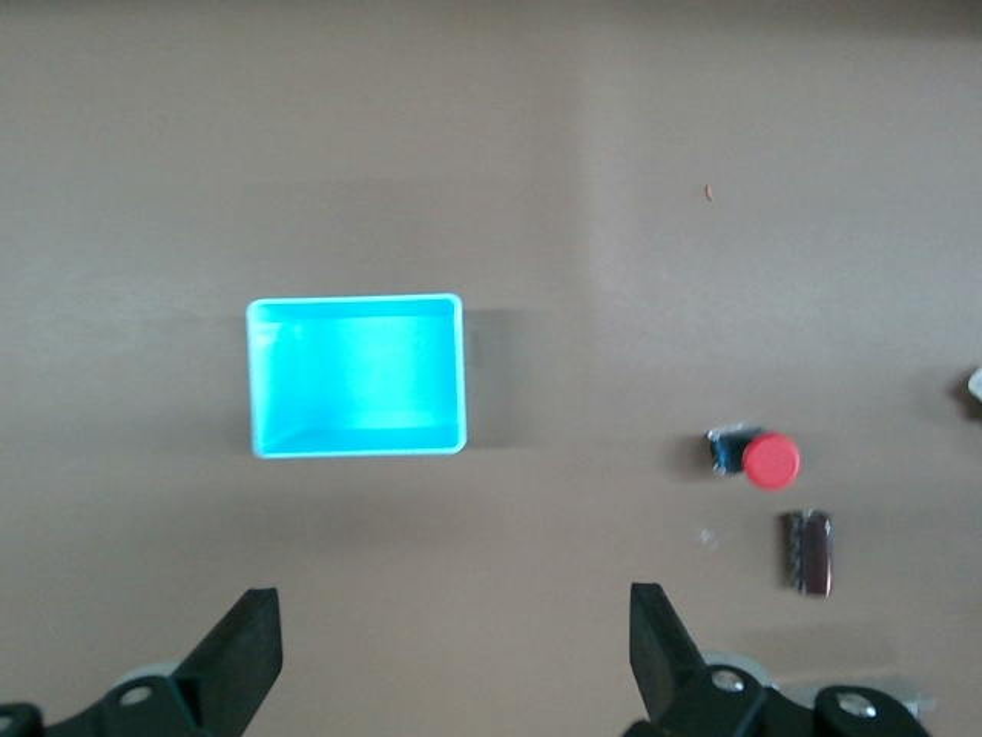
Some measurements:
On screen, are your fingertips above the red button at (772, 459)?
no
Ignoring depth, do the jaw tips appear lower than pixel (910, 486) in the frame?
yes
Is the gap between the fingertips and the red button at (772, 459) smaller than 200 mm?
no
